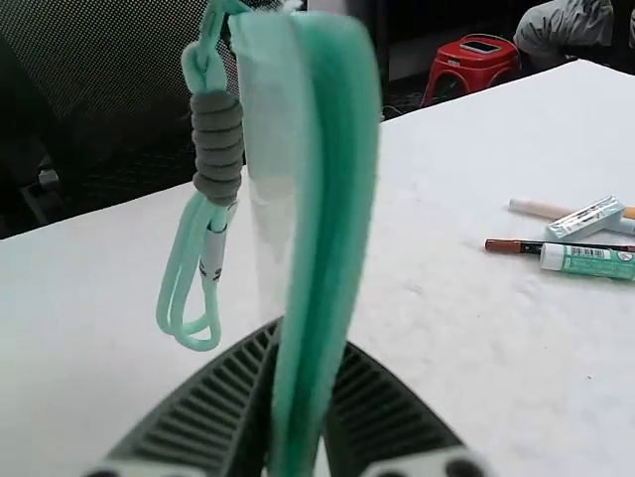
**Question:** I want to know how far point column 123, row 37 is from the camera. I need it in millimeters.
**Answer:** 639 mm

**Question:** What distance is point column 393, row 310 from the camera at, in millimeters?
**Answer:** 326 mm

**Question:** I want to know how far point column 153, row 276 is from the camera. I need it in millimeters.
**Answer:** 374 mm

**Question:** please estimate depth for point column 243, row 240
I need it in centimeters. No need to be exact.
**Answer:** 40 cm

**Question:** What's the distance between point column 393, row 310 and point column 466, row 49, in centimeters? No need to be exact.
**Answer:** 176 cm

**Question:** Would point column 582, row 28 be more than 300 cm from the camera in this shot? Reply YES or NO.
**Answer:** NO

